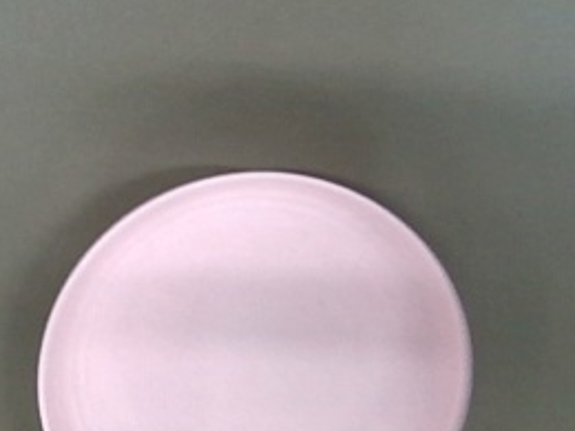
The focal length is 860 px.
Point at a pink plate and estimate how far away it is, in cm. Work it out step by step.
Position in the image: (259, 359)
Edge pixels: (40, 375), (469, 375)
Size in the image = 469 − 40 = 429 px
Physical size ≈ 19.9 cm
Depth = focal length × physical size / size in the image = 860 × 19.9 / 429 = 39.9 cm
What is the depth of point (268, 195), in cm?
39.3
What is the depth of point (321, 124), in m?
0.398
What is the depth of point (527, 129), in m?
0.412
